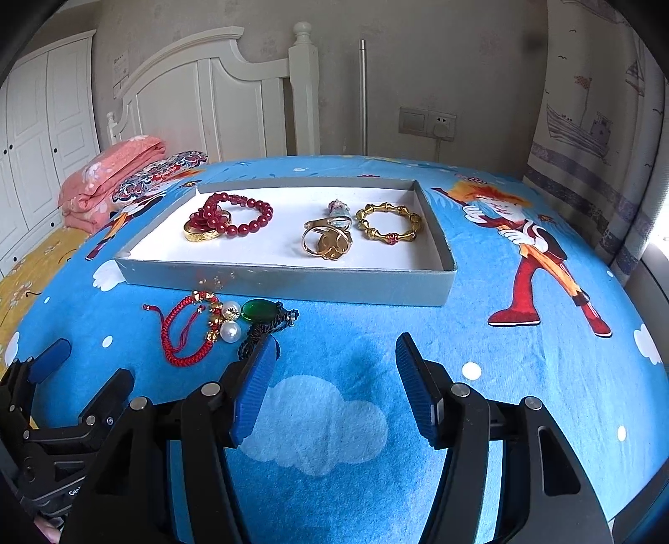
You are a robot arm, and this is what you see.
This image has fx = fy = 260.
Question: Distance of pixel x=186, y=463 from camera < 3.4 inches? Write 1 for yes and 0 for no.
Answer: 1

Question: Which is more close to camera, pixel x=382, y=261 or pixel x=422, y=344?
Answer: pixel x=422, y=344

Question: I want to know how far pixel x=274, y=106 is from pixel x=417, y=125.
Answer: roughly 18.7 inches

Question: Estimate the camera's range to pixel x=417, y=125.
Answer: roughly 26.2 inches

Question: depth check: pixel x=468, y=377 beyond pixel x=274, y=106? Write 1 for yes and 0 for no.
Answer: 0

